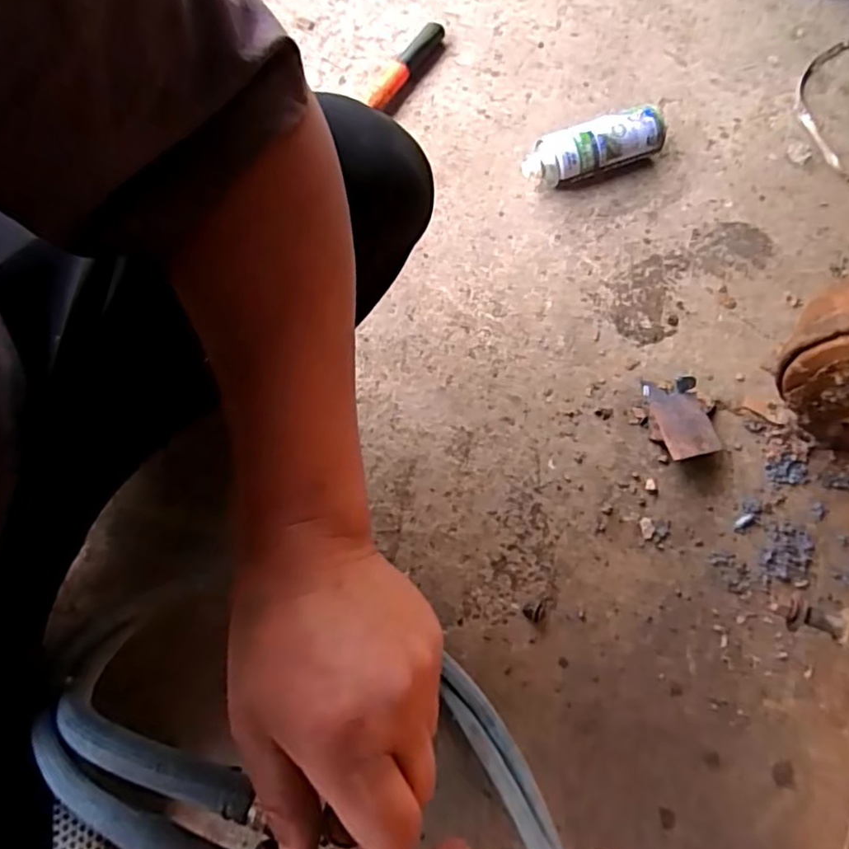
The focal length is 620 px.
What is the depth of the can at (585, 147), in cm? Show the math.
Opposite edges: (523, 174), (666, 125)
Real size ≈ 19.9 cm
Size in the image = √((666 − 523)² + (174 − 125)²) = 151 px
Depth = focal length × real size / size in the image = 620 × 19.9 / 151 = 81.7 cm
